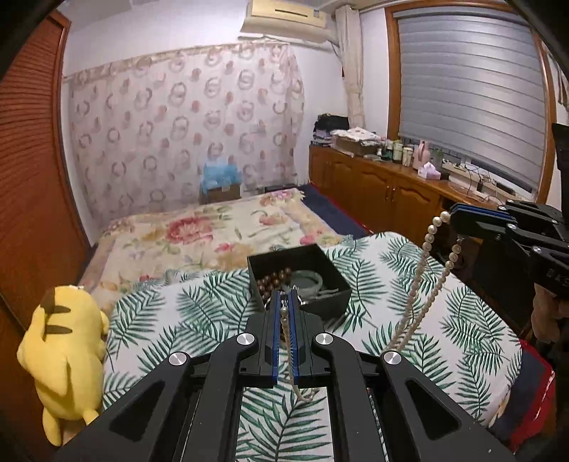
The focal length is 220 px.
**Tell which is farther away: pixel <308, 424> or pixel <98, 229>. Answer in a sentence.**
Pixel <98, 229> lies farther out.

**Is pixel <447, 305> out past 0.8 m from the camera? Yes or no?**
No

**Need depth of pixel <282, 384> from the camera. Roughly is fine. Answer in a sentence.**
I'd say 0.2 m.

**Given pixel <323, 205> and pixel <170, 201>, return the one farther from the camera. Answer in a sentence.**
Pixel <170, 201> is more distant.

**Calculate the distance from pixel <453, 182> to pixel <323, 205>. Roughly is fine. Tell me briefly.**
approx 1.1 m

**What's the distance to pixel <453, 182> from the camera position? Roughly is fine. Answer in a sentence.**
That's 1.2 m.

**What's the distance between pixel <98, 229> and pixel <282, 384>? Roughly is fine. Tell me briefly.**
Roughly 2.3 m in a straight line.

